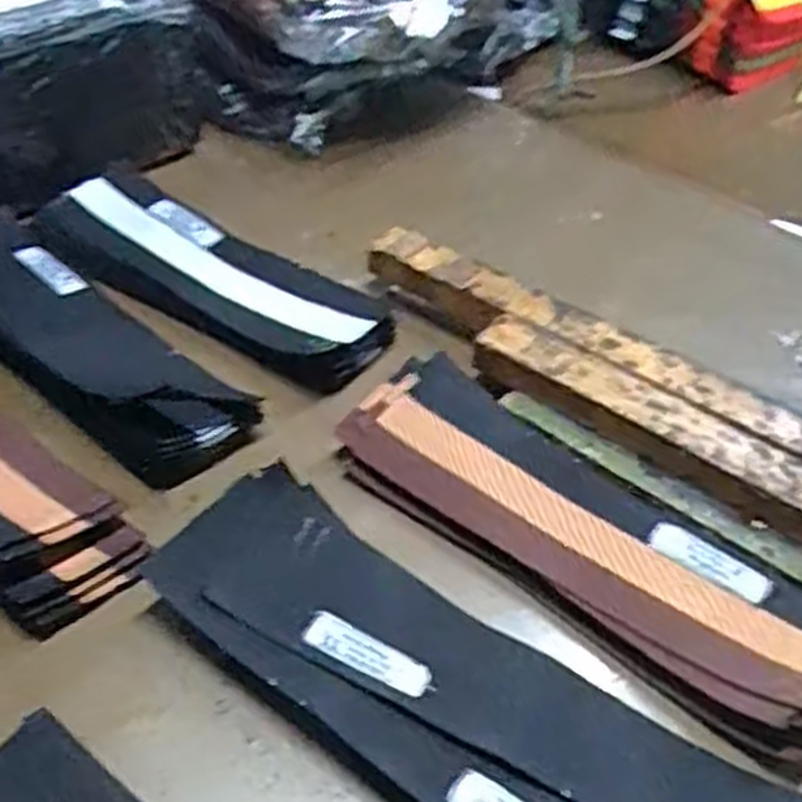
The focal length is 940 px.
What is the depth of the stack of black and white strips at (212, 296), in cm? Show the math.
Endpoints: (58, 196), (373, 363)
Real size ~ 24.9 cm
Size in pixels = sqrt((373 - 58)**2 + (363 - 196)**2) = 357 px
Depth = focal length * real size / size in pixels = 940 * 24.9 / 357 = 65.6 cm
